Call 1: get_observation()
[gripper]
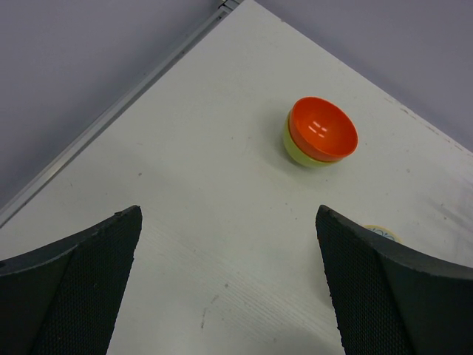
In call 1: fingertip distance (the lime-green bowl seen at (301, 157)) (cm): 31
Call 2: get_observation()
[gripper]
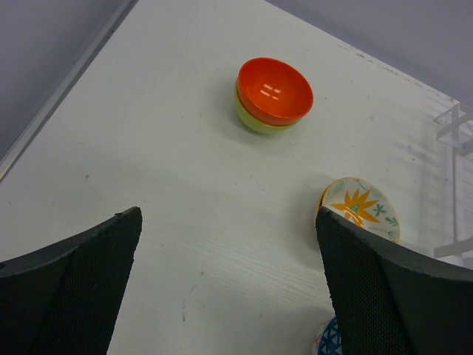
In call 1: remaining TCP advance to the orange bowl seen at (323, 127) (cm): 29
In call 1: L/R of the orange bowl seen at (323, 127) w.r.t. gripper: right
